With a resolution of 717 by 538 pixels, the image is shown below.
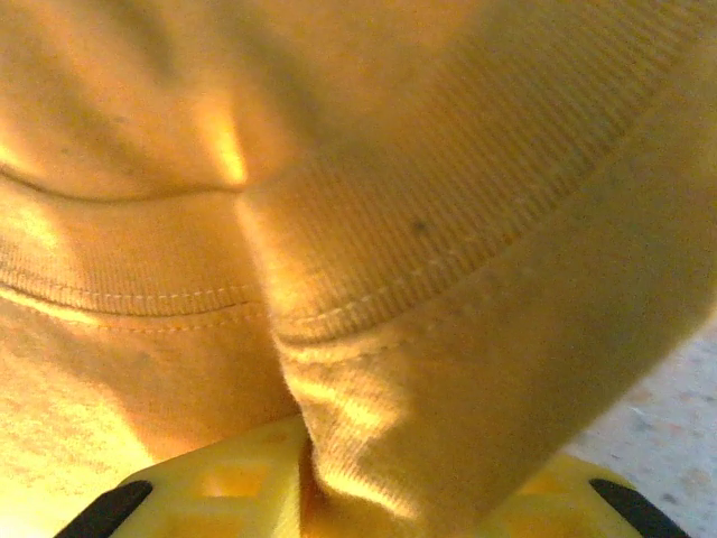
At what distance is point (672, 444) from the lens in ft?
0.259

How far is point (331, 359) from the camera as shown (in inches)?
2.59

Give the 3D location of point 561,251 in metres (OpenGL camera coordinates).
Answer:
(0.029, 0.003, -0.062)

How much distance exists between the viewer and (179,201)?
0.276 feet

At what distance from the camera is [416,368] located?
64 millimetres

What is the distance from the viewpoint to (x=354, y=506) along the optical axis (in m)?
0.067

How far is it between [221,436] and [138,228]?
45mm

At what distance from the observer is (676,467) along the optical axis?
3.12 inches

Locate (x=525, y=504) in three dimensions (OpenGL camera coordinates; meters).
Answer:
(0.022, -0.031, -0.059)

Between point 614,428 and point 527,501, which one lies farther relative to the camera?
point 614,428

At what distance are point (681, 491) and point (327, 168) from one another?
0.086 meters

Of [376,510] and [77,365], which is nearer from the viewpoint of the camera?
[376,510]

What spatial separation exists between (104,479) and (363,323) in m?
0.078

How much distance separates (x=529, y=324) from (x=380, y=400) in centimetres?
2.4

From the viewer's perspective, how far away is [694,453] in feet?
0.256

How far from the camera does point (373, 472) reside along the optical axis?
64mm

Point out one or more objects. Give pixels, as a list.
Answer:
- t-shirt (370, 168)
